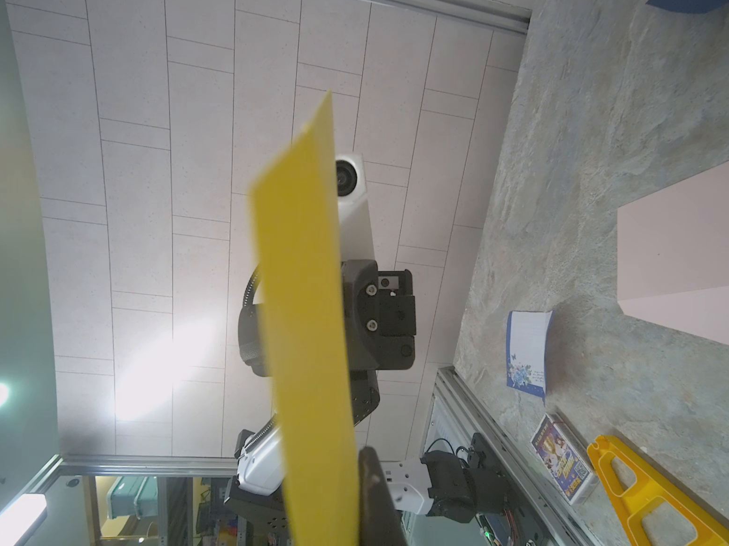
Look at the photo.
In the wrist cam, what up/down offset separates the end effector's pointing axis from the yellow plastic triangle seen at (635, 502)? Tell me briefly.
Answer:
Move 25.8 centimeters down.
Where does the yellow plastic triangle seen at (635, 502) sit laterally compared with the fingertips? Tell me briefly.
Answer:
Roughly 30.1 centimeters to the right for the yellow plastic triangle seen at (635, 502).
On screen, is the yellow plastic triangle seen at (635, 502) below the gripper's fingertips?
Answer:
Yes.
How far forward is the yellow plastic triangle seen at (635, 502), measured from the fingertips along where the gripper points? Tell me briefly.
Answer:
14.3 centimeters along the approach axis.
